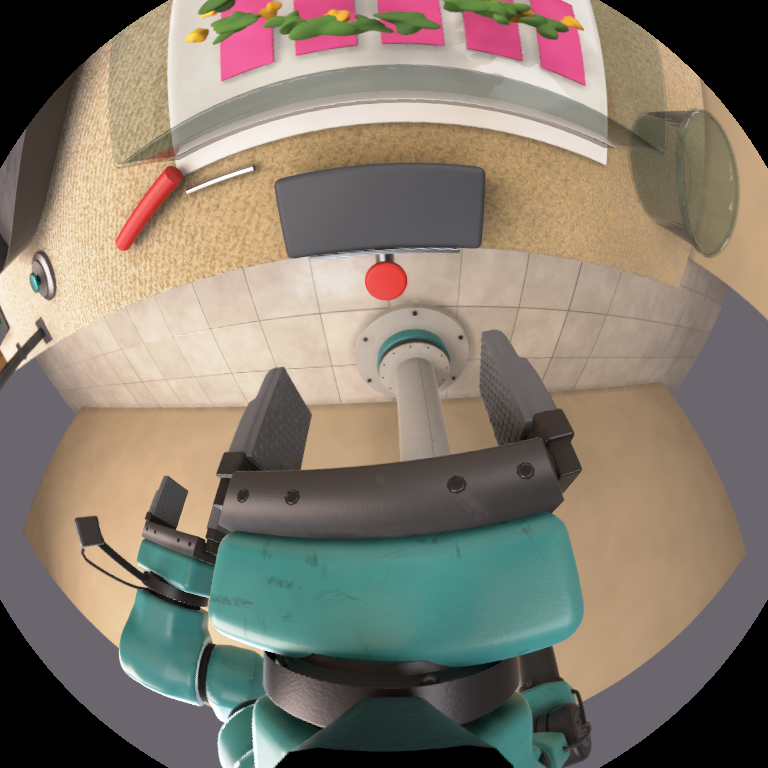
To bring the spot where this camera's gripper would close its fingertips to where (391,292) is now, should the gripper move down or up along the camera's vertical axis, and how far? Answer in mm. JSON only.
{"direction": "up", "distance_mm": 74}

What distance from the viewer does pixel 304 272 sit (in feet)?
3.191

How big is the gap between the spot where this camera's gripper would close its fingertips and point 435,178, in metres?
0.149

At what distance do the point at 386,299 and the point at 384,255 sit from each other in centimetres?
3.8

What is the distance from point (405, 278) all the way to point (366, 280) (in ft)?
0.106

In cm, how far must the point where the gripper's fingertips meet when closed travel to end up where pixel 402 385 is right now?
89.7

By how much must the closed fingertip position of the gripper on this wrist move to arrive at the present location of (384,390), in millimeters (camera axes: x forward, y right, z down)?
(1237, 2, 37)

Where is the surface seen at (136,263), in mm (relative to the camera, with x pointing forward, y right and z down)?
(215, -327, -159)

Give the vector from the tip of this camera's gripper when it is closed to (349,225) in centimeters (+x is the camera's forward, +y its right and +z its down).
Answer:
(4.2, -2.7, -11.6)

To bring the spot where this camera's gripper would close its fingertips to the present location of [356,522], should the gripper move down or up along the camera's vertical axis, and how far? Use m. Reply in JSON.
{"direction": "down", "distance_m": 0.036}

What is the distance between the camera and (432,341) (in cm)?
108.8

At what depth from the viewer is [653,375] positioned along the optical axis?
135.9 centimetres

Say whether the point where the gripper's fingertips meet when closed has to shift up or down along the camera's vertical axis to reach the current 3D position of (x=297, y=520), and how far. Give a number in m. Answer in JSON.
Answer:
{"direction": "down", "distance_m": 0.038}

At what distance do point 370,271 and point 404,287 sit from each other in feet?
0.104

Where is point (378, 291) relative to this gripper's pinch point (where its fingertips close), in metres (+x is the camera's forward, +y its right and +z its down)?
(0.084, -0.006, -0.075)

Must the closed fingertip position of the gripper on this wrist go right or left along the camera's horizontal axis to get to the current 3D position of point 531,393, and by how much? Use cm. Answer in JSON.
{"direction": "right", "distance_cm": 4.9}

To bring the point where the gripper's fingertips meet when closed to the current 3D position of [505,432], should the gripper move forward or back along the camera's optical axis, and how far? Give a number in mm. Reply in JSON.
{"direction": "back", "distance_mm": 35}

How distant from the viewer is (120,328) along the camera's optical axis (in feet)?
3.453

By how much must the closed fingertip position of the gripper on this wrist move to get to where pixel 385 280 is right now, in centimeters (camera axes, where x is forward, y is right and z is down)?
(7.7, 0.0, -8.2)

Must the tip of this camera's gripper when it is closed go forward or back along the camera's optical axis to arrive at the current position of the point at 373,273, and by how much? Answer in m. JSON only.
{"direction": "forward", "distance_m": 0.072}
